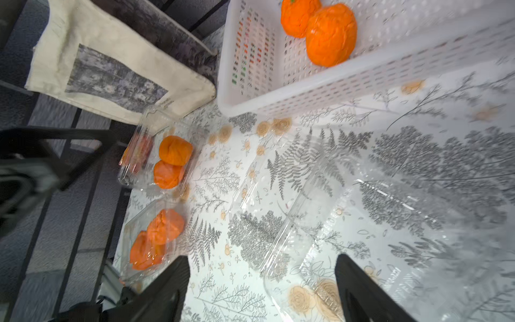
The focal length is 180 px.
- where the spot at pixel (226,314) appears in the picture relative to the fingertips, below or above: below
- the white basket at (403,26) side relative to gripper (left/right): right
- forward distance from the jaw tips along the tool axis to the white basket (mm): 216
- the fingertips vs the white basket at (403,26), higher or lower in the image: lower
